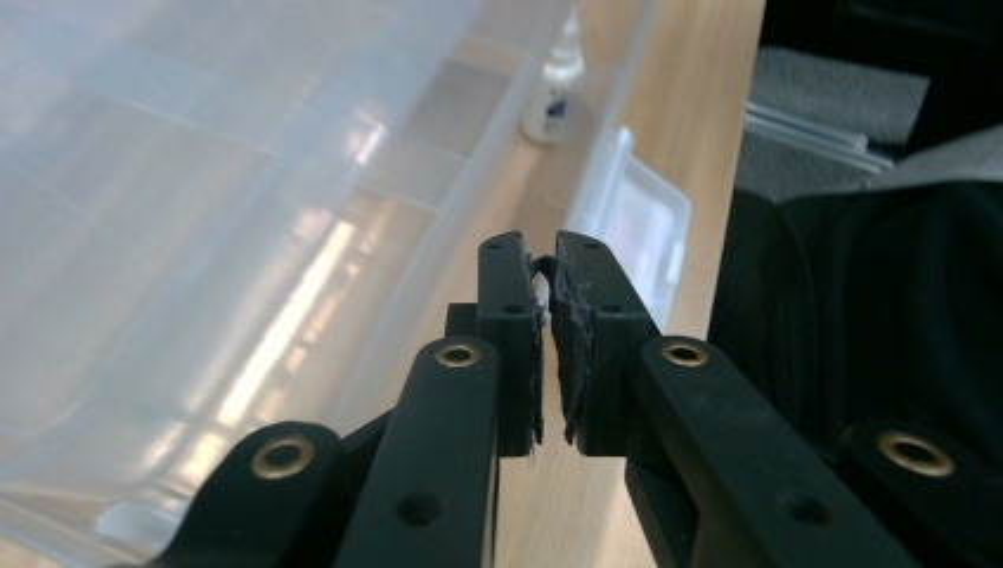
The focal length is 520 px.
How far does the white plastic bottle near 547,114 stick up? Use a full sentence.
As it sits, the white plastic bottle near 547,114 is 6.7 centimetres tall.
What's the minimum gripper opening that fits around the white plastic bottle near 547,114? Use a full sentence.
The white plastic bottle near 547,114 is roughly 2.1 centimetres across.
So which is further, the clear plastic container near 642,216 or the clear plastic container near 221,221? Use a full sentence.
Measured from the camera, the farther of the clear plastic container near 642,216 and the clear plastic container near 221,221 is the clear plastic container near 221,221.
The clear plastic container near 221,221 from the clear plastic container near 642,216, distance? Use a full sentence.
As the crow flies, the clear plastic container near 221,221 to the clear plastic container near 642,216 is 22.7 centimetres.
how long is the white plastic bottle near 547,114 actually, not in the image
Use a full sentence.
The estimated length of the white plastic bottle near 547,114 is 6.4 centimetres.
